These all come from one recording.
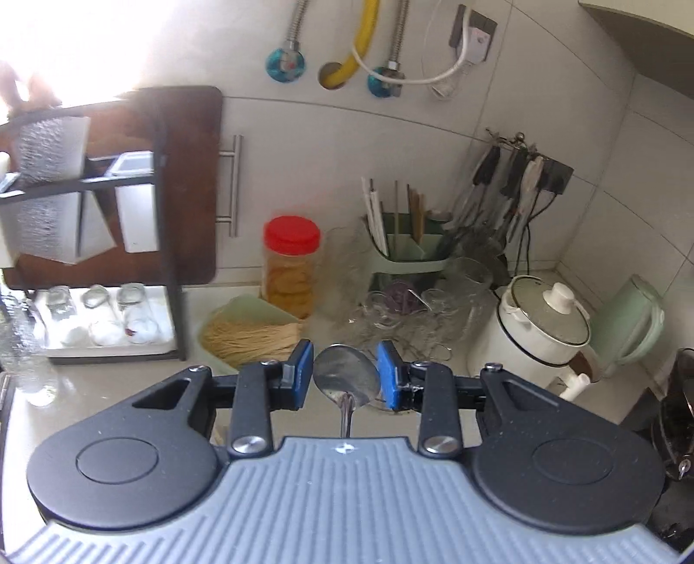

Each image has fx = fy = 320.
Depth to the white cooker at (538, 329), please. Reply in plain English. The white cooker at (538, 329) has a depth from the camera of 0.409 m.
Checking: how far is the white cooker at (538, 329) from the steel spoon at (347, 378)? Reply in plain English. Taking depth into account, the white cooker at (538, 329) and the steel spoon at (347, 378) are 0.380 m apart.
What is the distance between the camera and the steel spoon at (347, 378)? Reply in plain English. The steel spoon at (347, 378) appears at a camera distance of 0.151 m.
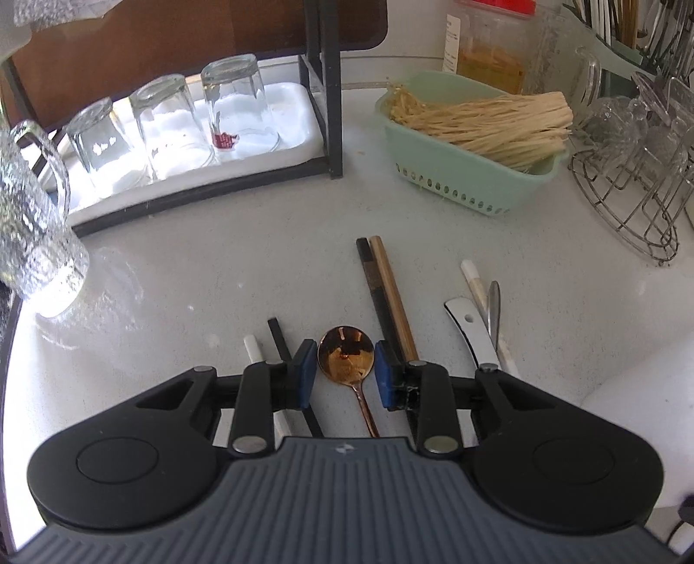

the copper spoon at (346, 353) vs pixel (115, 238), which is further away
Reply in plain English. Of the copper spoon at (346, 353) and pixel (115, 238), the camera is farther from pixel (115, 238).
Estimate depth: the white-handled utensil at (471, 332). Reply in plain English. The image puts the white-handled utensil at (471, 332) at a depth of 0.178 m.
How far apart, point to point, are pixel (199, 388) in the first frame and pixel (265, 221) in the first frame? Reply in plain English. A straight line from pixel (199, 388) in the first frame to pixel (265, 221) in the first frame would be 0.484 m long.
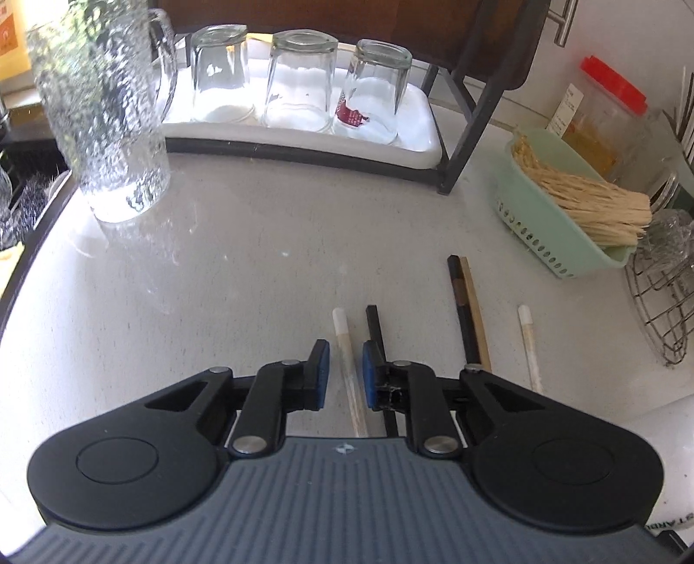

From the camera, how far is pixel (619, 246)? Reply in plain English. In camera coordinates, pixel (619, 246) has a depth of 0.202 m.
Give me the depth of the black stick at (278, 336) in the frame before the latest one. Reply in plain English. The estimated depth of the black stick at (278, 336) in the frame before the latest one from the camera is 0.181 m.
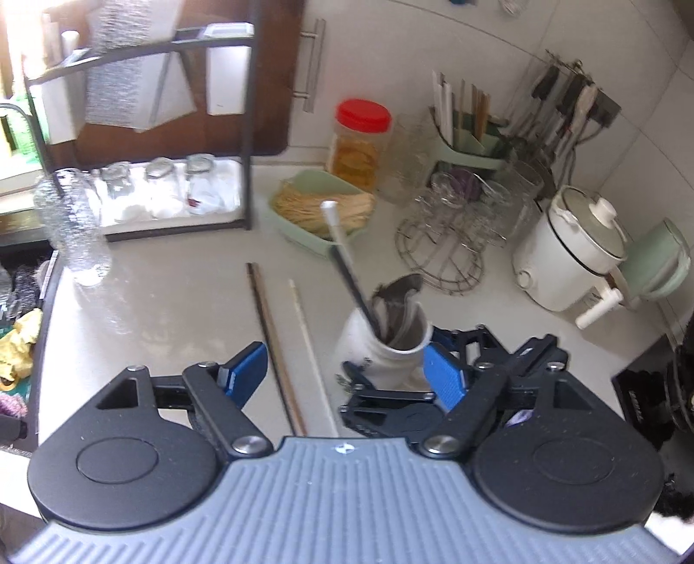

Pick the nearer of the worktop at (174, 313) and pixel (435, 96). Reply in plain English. The nearer to the camera, of the worktop at (174, 313) and pixel (435, 96), is the worktop at (174, 313).
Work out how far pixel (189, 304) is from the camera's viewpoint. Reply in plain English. Pixel (189, 304) has a depth from the camera of 0.398 m.
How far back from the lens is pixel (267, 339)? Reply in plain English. In camera coordinates, pixel (267, 339) has a depth of 0.395 m.
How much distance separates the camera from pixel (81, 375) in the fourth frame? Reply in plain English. The distance between the lens and pixel (81, 375) in the fourth frame is 0.295 m.
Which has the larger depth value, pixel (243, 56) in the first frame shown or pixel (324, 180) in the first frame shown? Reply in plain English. Checking pixel (243, 56) in the first frame shown against pixel (324, 180) in the first frame shown, the farther from the camera turns out to be pixel (324, 180) in the first frame shown.
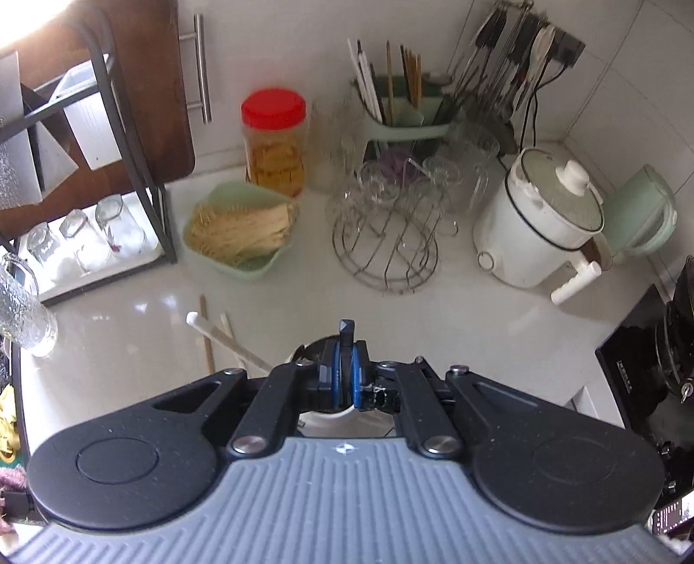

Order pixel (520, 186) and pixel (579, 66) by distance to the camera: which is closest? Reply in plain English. Of the two, pixel (520, 186) and pixel (579, 66), the one nearest the camera is pixel (520, 186).
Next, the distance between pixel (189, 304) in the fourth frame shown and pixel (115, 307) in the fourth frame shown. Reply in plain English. Measured point to point, pixel (189, 304) in the fourth frame shown and pixel (115, 307) in the fourth frame shown are 0.113 m apart.
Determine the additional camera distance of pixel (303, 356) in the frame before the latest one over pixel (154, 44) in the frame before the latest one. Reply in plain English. Relative to pixel (154, 44) in the frame before the latest one, pixel (303, 356) in the frame before the latest one is further back by 0.164 m.
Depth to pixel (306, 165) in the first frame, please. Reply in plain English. Pixel (306, 165) in the first frame has a depth from the camera of 0.505 m.
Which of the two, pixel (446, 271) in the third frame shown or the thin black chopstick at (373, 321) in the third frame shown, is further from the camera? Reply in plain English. Measured from the camera, the farther of pixel (446, 271) in the third frame shown and the thin black chopstick at (373, 321) in the third frame shown is pixel (446, 271) in the third frame shown.
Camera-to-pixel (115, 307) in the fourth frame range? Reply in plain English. The distance between the lens and pixel (115, 307) in the fourth frame is 0.363 m.
